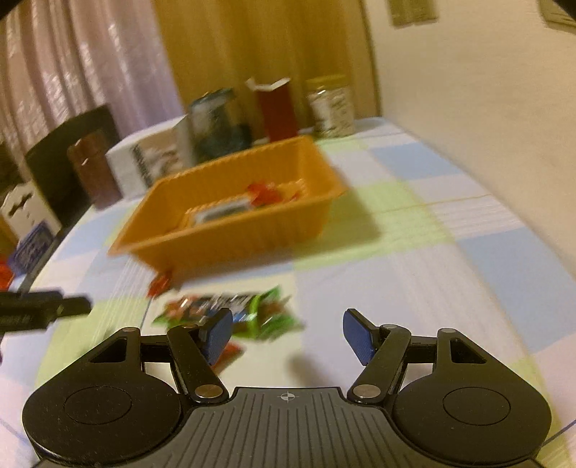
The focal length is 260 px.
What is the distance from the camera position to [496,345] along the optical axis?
0.154m

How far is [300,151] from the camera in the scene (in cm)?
40.2

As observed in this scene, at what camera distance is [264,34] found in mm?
494

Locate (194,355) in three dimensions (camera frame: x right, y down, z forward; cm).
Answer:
(-2.8, 3.2, 7.2)

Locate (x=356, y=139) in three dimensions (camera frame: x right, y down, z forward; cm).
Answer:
(14.7, -23.5, 53.5)

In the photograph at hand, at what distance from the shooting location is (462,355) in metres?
0.071

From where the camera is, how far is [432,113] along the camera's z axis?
399 mm

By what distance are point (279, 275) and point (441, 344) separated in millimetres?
208

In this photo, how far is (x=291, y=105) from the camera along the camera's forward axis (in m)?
0.497

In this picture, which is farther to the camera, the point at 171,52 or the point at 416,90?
the point at 171,52

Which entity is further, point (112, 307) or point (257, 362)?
point (112, 307)

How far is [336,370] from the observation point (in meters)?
0.181

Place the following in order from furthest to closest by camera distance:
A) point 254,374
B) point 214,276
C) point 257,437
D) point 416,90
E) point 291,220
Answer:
point 416,90 → point 214,276 → point 291,220 → point 254,374 → point 257,437

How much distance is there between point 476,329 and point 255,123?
2.131ft

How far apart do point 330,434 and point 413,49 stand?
0.570 meters

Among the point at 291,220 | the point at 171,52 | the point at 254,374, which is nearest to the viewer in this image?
the point at 254,374

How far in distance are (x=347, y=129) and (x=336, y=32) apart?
27.3 centimetres

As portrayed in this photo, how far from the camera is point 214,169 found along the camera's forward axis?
412 millimetres

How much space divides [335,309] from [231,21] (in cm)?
66.2

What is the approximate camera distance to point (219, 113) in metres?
0.507

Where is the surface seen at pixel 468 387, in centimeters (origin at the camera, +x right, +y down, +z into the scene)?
(4.6, 3.5, 5.1)

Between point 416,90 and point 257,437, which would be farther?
point 416,90

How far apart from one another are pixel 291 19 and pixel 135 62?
1179 mm
